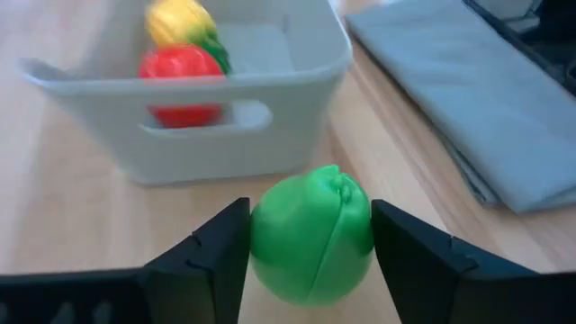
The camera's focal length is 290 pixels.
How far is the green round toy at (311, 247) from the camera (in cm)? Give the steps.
True span ≈ 4.3 cm
Opposite edges: (304, 175), (318, 304)
Span in pixels = sqrt((318 - 304)^2 + (304 - 175)^2) = 130 px
Depth = focal length * true span / span in pixels = 290 * 4.3 / 130 = 9.6 cm
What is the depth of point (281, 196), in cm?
9.8
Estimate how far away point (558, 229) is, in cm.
17.5
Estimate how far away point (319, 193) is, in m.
0.089
